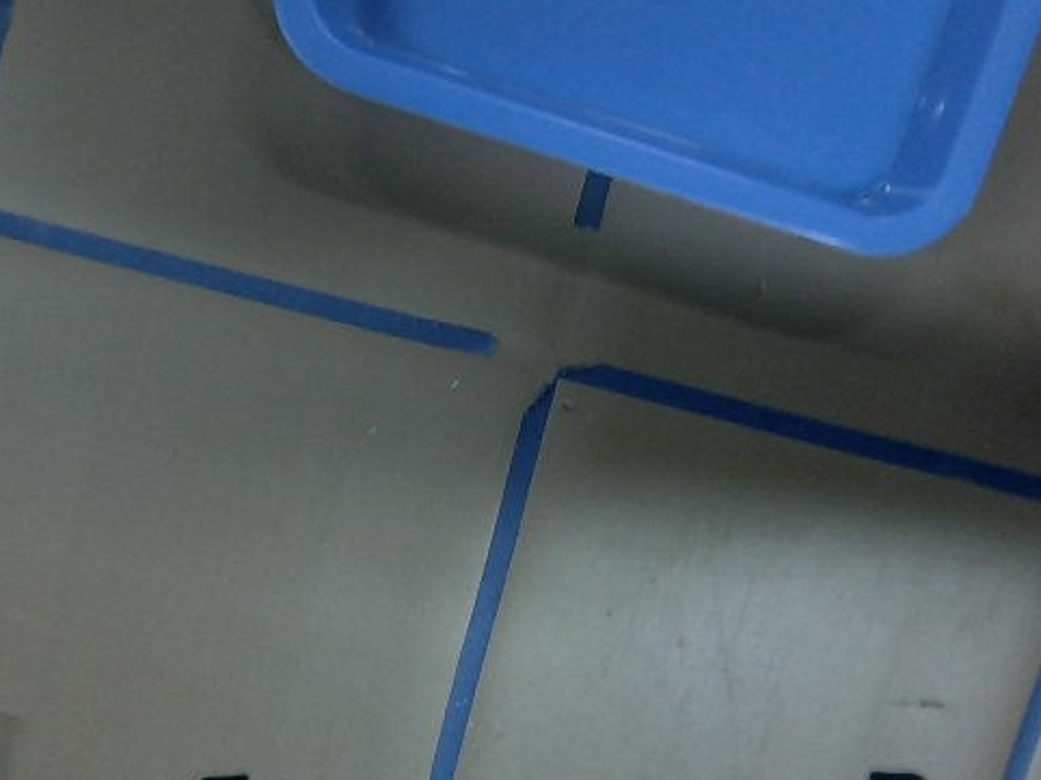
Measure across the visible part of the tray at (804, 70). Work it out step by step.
Actual span ≈ 24.7 cm
Edge pixels: (329, 81), (1020, 81)
Apparent span = 1020 − 329 = 691 px
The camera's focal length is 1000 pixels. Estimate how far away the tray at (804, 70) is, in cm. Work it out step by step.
Distance = focal length × actual span / apparent span = 1000 × 24.7 / 691 = 35.7 cm
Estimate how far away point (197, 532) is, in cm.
41.0
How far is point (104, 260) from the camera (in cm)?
39.4
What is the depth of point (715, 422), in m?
0.407
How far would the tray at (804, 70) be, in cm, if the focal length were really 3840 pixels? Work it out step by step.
Distance = focal length × actual span / apparent span = 3840 × 24.7 / 691 = 137.3 cm
